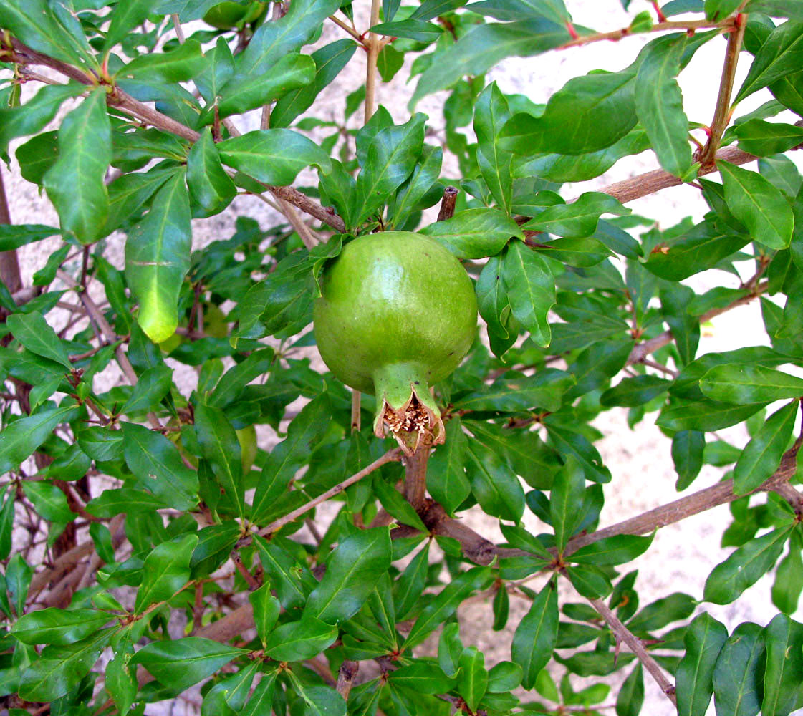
longest extent of the green leaf @ [160, 259]: 53 millimeters.
width (the green leaf @ [160, 259]): 20 millimeters.
the green pomegranate fruit @ [396, 326] est. width: 55 millimeters.
width across the thin twig @ [724, 92]: 4 millimeters.
